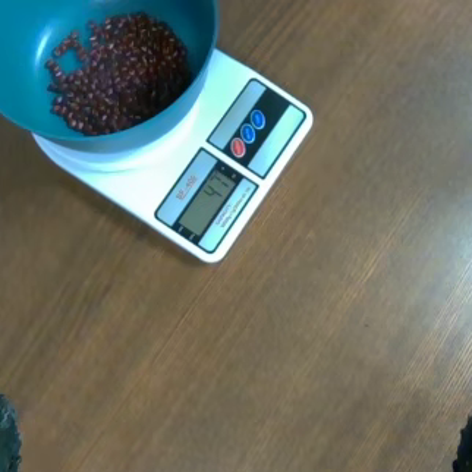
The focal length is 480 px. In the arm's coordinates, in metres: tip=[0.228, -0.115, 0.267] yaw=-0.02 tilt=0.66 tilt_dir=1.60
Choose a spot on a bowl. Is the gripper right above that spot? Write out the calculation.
Bowl: at (13, 28)
Spot straight below the gripper: (258, 380)
Offset right in the image ≈ -0.178 m
Offset up in the image ≈ 0.251 m
Image right, in the arm's axes = (cos(yaw), sin(yaw)) = (cos(-0.02), sin(-0.02)) = (1.000, -0.020)
Image up, in the arm's axes = (-sin(yaw), cos(yaw)) = (0.020, 1.000)
Move = offset right × image right + offset up × image up = -0.178 × (1.000, -0.020) + 0.251 × (0.020, 1.000) = (-0.173, 0.255) m
New position = tip + move = (0.228, -0.115) + (-0.173, 0.255) = (0.055, 0.140) m
Distance to move = √((-0.173)² + 0.255²) = 0.308 m
Lined up (within 0.02 m)? 0.308 ≥ 0.02, so no
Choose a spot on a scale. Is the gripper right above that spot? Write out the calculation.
Scale: at (192, 182)
Spot straight below the gripper: (258, 380)
Offset right in the image ≈ -0.051 m
Offset up in the image ≈ 0.153 m
Image right, in the arm's axes = (cos(yaw), sin(yaw)) = (cos(-0.02), sin(-0.02)) = (1.000, -0.020)
Image up, in the arm's axes = (-sin(yaw), cos(yaw)) = (0.020, 1.000)
Move = offset right × image right + offset up × image up = -0.051 × (1.000, -0.020) + 0.153 × (0.020, 1.000) = (-0.048, 0.154) m
New position = tip + move = (0.228, -0.115) + (-0.048, 0.154) = (0.180, 0.039) m
Distance to move = √((-0.048)² + 0.154²) = 0.161 m
Lined up (within 0.02 m)? 0.161 ≥ 0.02, so no
